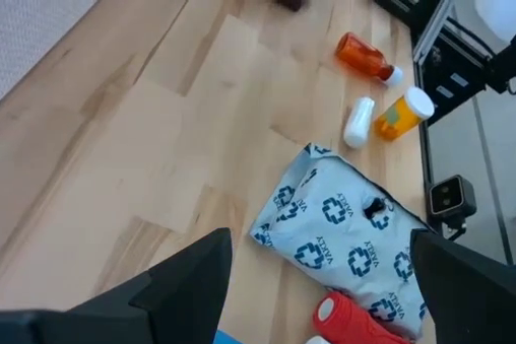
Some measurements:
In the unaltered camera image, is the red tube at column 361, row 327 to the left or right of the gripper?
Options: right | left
right
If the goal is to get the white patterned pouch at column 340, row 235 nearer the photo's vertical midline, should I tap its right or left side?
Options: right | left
right
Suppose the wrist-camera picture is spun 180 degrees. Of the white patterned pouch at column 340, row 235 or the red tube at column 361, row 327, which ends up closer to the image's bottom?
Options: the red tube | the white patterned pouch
the white patterned pouch
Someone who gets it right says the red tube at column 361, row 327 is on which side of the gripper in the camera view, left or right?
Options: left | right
right
